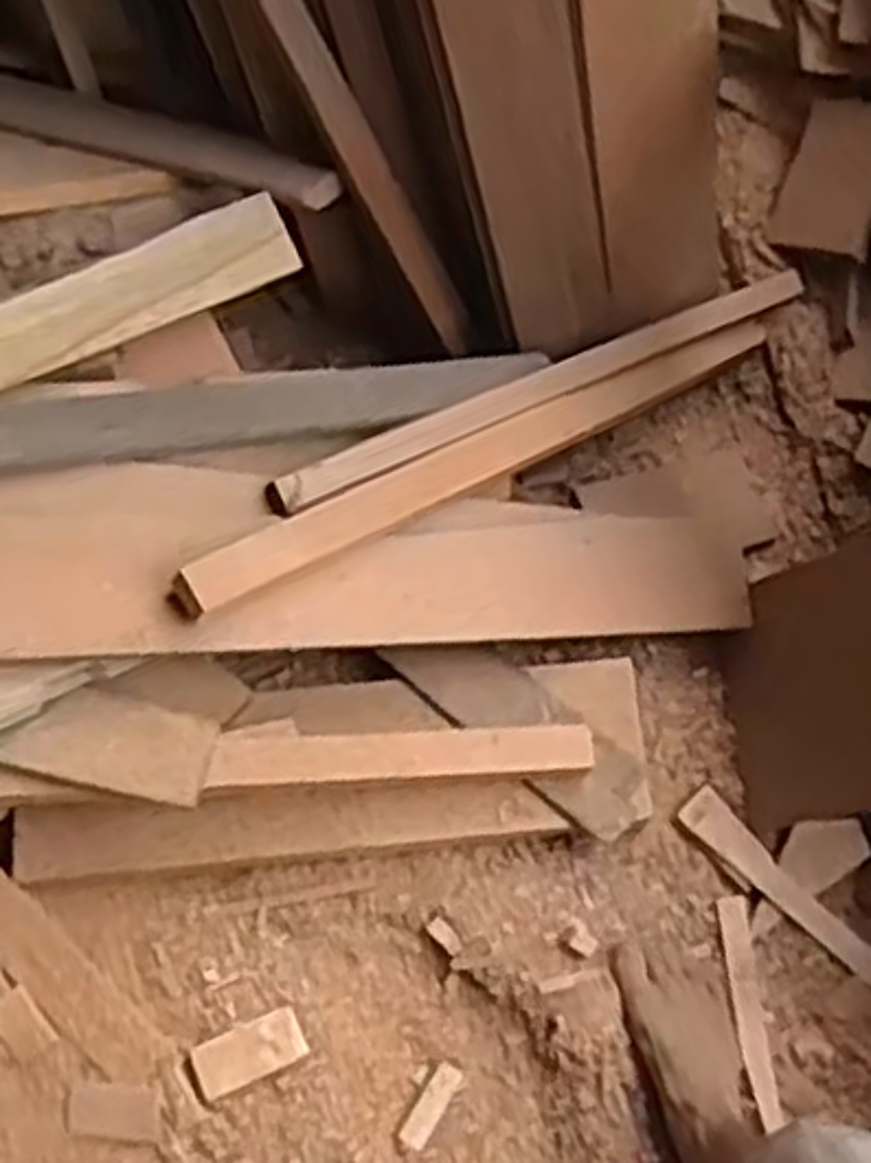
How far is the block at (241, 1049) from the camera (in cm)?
119.6
